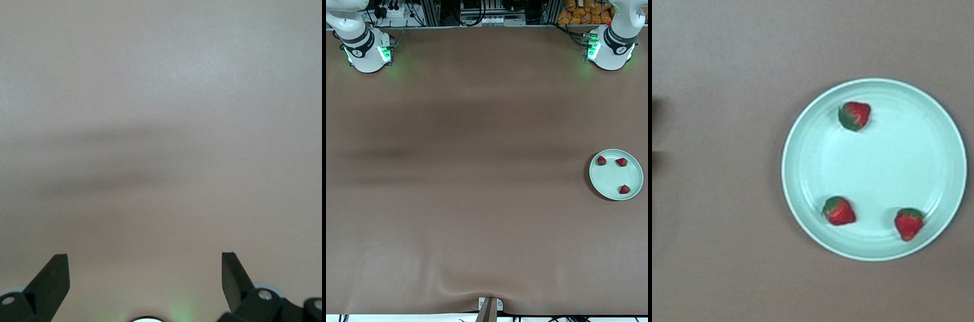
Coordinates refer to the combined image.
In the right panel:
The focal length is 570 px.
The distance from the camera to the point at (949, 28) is 605 mm.
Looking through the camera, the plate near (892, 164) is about 623 mm away.
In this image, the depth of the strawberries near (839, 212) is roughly 612 mm.
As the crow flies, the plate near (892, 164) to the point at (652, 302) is 326 mm.
